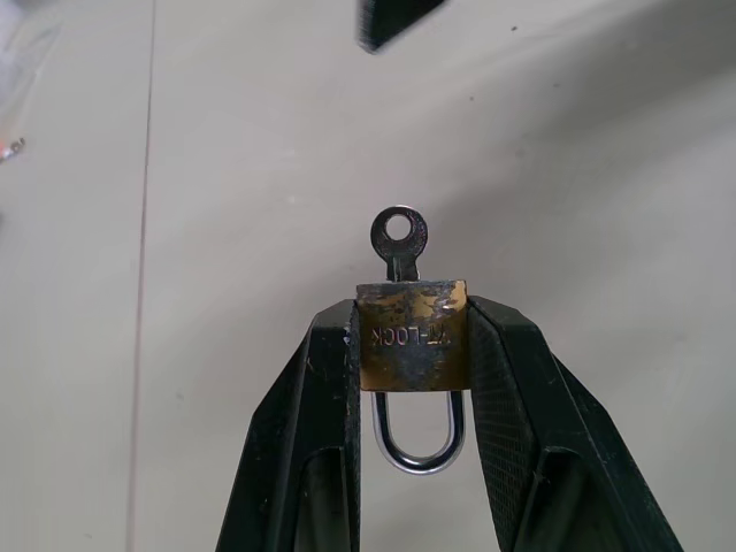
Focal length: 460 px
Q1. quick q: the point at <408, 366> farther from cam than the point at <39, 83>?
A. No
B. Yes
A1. A

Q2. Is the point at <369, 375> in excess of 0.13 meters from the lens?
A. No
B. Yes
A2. A

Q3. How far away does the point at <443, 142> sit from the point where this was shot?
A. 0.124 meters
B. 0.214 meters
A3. B

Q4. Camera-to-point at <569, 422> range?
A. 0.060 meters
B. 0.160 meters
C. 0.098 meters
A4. A

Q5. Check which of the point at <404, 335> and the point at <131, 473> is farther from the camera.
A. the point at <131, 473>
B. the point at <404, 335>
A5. A

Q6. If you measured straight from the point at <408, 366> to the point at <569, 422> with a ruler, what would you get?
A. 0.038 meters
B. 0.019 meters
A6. A

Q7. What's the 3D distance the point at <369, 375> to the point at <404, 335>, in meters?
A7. 0.011 meters

